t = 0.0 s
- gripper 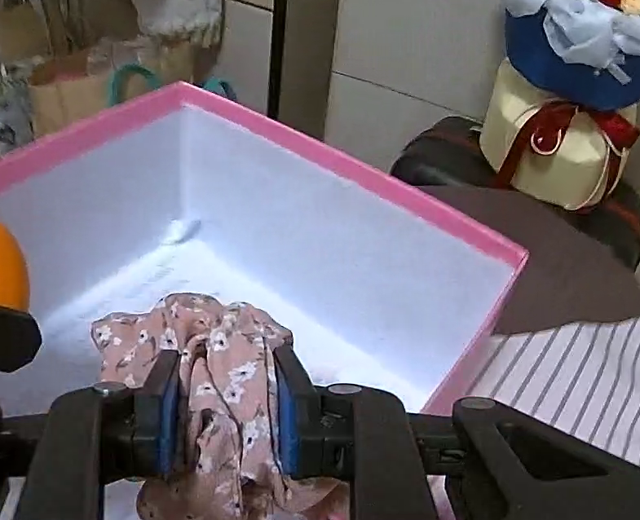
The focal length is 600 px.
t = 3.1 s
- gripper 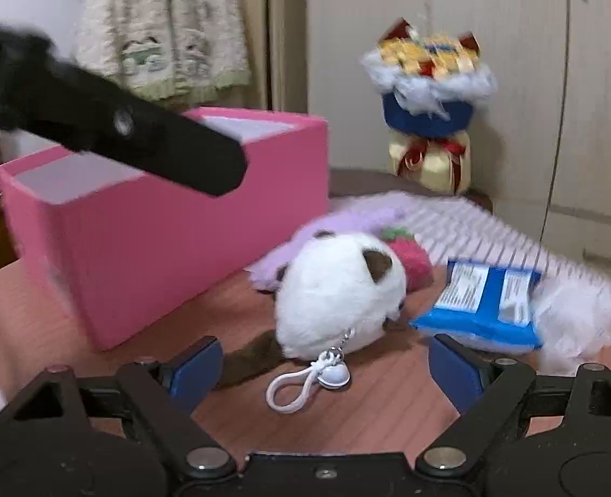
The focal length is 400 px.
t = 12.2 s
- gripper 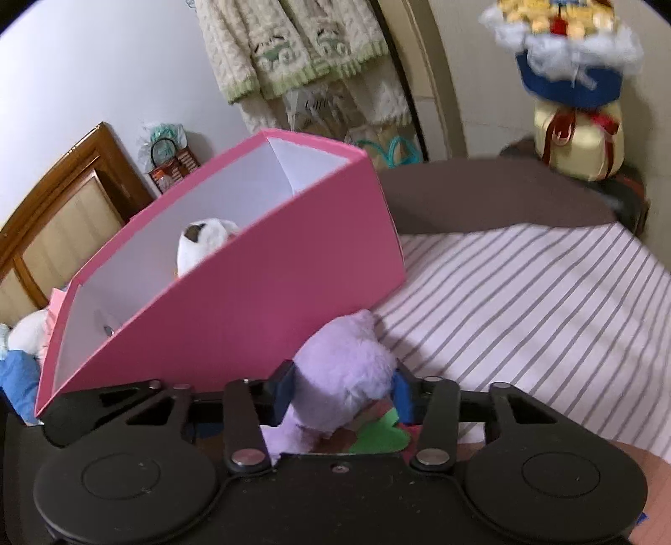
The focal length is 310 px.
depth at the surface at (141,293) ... 32.8 cm
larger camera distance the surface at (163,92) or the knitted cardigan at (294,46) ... The surface at (163,92)
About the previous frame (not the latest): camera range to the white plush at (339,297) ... 22.1 cm
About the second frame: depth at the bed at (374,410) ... 21.2 cm
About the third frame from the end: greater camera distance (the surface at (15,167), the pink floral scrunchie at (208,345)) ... The surface at (15,167)
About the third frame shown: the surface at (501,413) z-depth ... 6.9 cm
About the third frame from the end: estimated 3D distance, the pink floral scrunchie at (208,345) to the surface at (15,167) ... 17.4 cm
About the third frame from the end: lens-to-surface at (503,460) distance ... 7.7 cm
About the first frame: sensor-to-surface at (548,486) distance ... 6.7 cm
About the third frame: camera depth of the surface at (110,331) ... 29.6 cm
